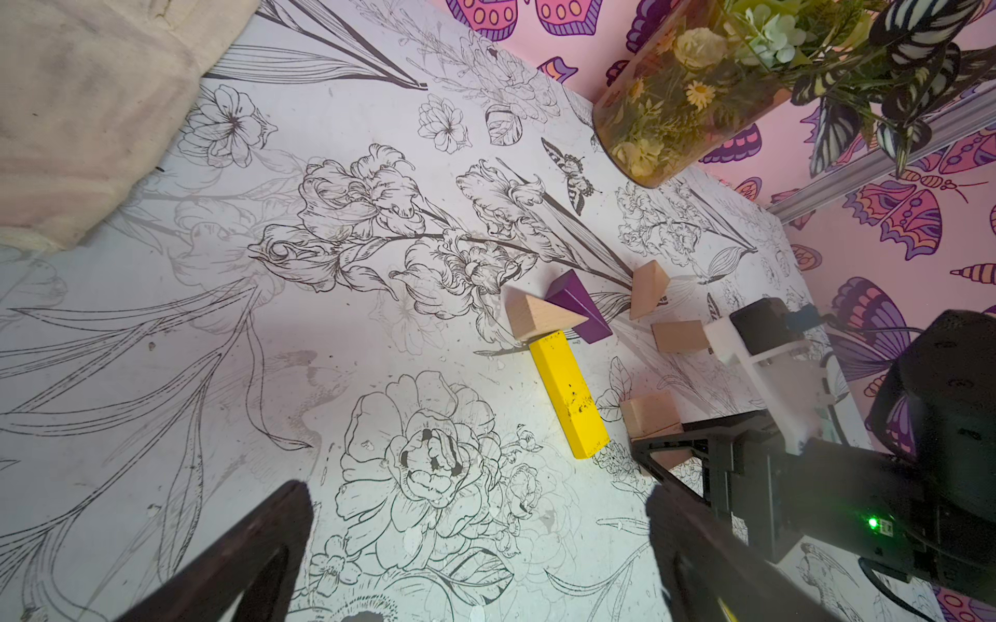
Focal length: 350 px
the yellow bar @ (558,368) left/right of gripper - right
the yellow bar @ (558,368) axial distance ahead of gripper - 163 mm
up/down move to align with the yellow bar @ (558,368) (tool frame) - down: 79 mm
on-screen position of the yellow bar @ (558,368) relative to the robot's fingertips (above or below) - above
